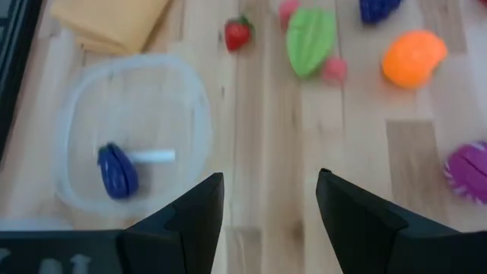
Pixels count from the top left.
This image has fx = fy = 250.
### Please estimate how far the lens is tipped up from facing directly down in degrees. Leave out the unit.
17

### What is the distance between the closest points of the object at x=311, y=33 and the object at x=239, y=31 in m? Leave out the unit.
0.044

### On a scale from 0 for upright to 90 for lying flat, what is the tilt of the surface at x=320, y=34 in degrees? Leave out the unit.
68

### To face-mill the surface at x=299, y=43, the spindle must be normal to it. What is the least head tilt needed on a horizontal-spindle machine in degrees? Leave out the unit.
62

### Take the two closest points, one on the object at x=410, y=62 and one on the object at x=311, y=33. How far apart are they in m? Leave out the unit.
0.052

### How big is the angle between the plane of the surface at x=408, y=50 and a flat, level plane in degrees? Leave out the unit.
30

